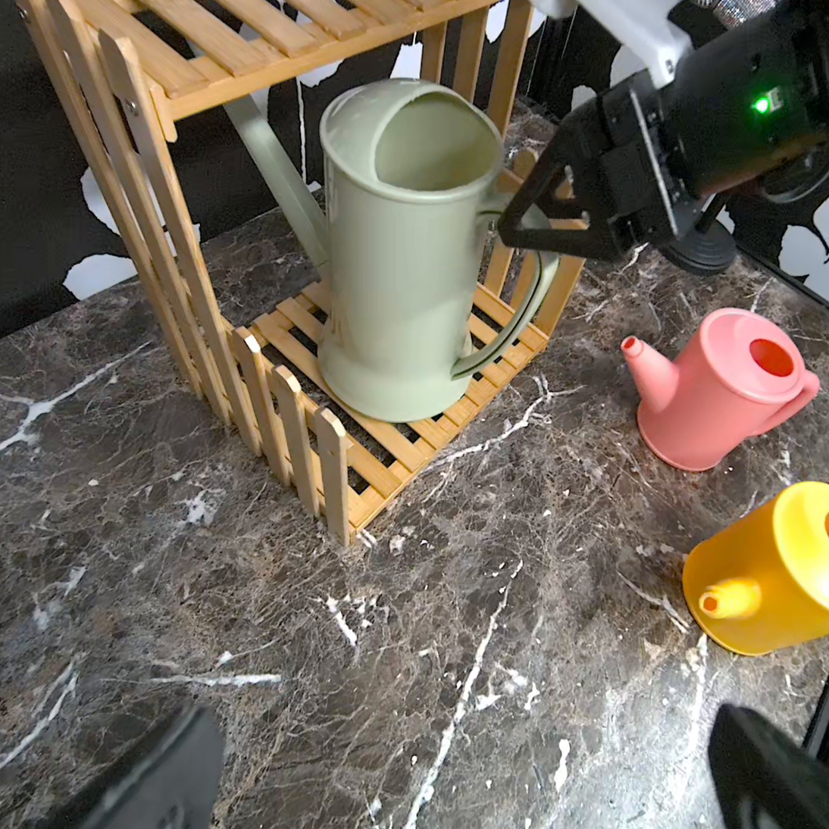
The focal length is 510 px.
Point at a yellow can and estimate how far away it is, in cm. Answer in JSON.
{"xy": [791, 576], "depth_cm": 33.7}
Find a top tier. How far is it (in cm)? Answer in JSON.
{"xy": [291, 48], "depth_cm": 24.3}
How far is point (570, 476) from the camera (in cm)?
48.5
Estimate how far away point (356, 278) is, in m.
0.351
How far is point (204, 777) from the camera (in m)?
0.089
